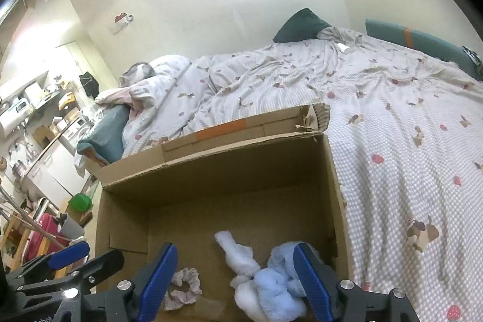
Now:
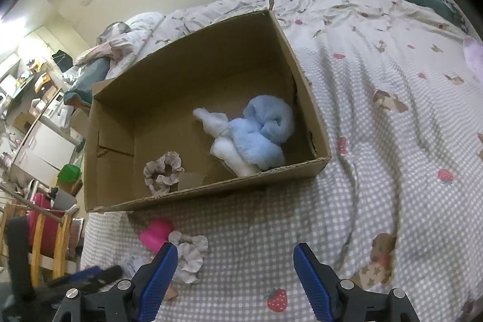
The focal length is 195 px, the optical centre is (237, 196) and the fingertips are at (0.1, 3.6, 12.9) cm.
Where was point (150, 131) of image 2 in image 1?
[166, 233]
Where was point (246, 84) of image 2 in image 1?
[277, 206]
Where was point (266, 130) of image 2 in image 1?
[293, 288]
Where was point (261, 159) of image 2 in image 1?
[284, 321]
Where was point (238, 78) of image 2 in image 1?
[269, 196]
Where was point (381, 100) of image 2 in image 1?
[416, 236]
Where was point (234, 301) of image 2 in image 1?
out of view
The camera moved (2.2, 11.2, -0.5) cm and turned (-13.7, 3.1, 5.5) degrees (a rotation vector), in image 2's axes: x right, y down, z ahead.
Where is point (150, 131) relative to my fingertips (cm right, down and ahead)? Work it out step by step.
Same point in image 1: (166, 233)
Lens distortion: too large to triangulate
Estimated depth ≈ 29.8 cm
Right of the camera ≈ -14.9 cm
Down from the camera ≈ -11.2 cm
Offset = (right, down, depth) − fingertips = (-14.9, -11.2, 29.8) − (0.1, 3.6, 12.9) = (-15.0, -14.8, 16.9) cm
If I closed now, would that point be between the fingertips? no
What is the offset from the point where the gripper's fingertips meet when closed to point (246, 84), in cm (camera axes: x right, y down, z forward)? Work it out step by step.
Same point in image 1: (277, 206)
Lens distortion: too large to triangulate
Estimated depth ≈ 24.7 cm
Right of the camera ≈ 1.4 cm
Down from the camera ≈ -16.0 cm
Offset = (right, down, depth) − fingertips = (1.4, -16.0, 24.7) − (0.1, 3.6, 12.9) = (1.3, -19.6, 11.8) cm
If I closed now, would that point be between the fingertips? no
